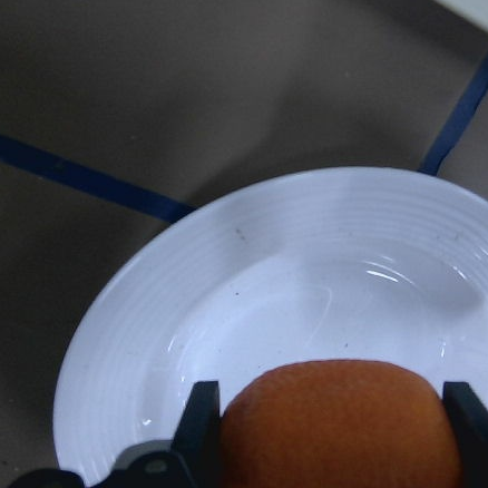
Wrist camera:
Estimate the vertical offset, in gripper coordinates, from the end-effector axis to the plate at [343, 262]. up by 35 mm
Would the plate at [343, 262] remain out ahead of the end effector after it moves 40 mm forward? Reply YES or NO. YES
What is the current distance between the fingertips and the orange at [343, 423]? 18 mm
